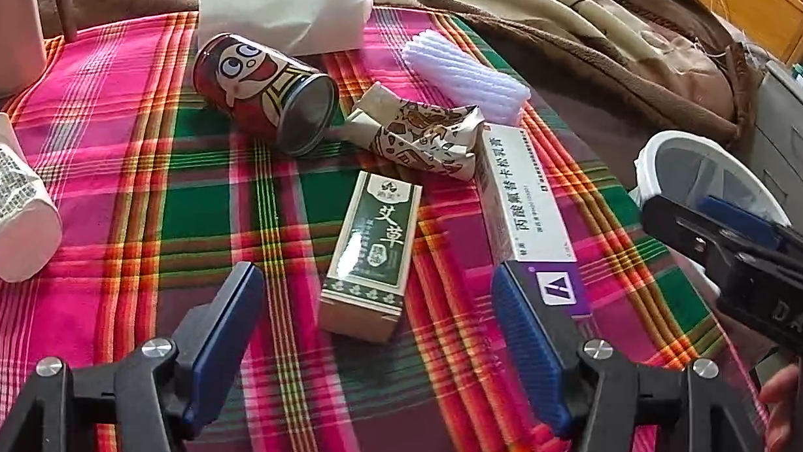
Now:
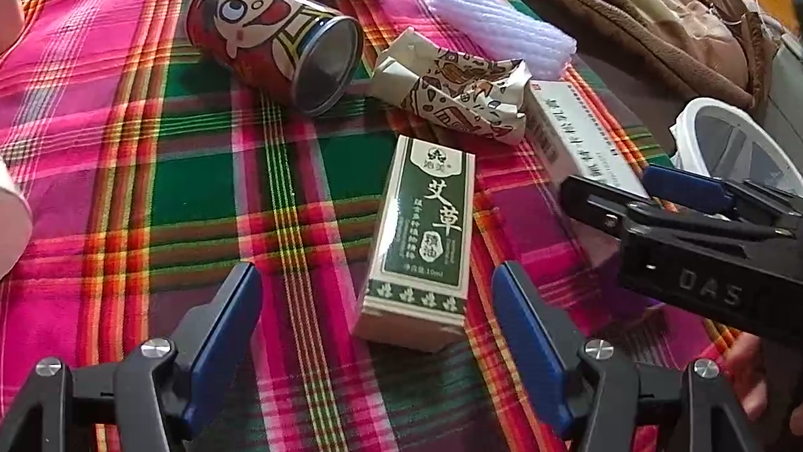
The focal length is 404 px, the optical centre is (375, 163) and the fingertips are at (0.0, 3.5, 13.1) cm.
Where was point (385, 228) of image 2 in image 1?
[342, 241]
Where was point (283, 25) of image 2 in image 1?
[271, 81]
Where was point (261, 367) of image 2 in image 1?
[245, 350]
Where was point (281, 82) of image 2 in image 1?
[269, 128]
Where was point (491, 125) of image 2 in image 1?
[443, 164]
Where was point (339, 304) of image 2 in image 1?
[308, 303]
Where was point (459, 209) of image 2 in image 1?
[403, 228]
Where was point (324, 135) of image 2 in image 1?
[304, 171]
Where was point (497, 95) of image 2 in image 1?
[450, 138]
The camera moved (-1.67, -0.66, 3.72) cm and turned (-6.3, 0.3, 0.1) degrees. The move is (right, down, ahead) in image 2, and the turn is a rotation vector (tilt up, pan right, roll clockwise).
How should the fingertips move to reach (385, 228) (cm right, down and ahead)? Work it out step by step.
In image 1: (342, 241)
Lens distortion: small
Corrected for the turn = (342, 241) rotated by (6.3, -0.3, -0.1) degrees = (340, 196)
Parallax in x = 340 - 385 = -45 px
Pixels from centre = 340 - 375 = -35 px
Depth = (focal length * move right - pixels from centre * move ahead) / parallax = (404 * (-1.67) - (-35) * 3.72) / (-45) = (-674.68 - (-130.2)) / (-45) = -544.48 / (-45) = 12.1 cm
Right of the camera = (x - centre x) * depth / focal length = (385 - 375) * 12.1 / 404 = 0.3 cm
Down from the camera = (y - centre y) * depth / focal length = (228 - 163) * 12.1 / 404 = 1.9 cm
From the fingertips = (right, down, depth) - fingertips = (0.3, 1.9, 12.1) - (0.0, 3.5, 13.1) = (0.3, -1.6, -1.0) cm
Between the fingers? maybe
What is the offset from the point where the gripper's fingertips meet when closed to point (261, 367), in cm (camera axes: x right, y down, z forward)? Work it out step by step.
In image 1: (245, 350)
Lens distortion: significant, but it mostly cancels in the depth
Corrected for the turn = (245, 350) rotated by (6.3, -0.3, -0.1) degrees = (249, 299)
Parallax in y = 299 - 367 = -68 px
Pixels from centre = 299 - 163 = 136 px
Depth = (focal length * move down - pixels from centre * move ahead) / parallax = (404 * (-0.66) - 136 * 3.72) / (-68) = (-266.64 - 505.92) / (-68) = -772.56 / (-68) = 11.4 cm
Right of the camera: about -3.6 cm
Down from the camera: about 6.5 cm
From the fingertips = (right, down, depth) - fingertips = (-3.6, 6.5, 11.4) - (0.0, 3.5, 13.1) = (-3.6, 3.0, -1.7) cm
Between the fingers? no
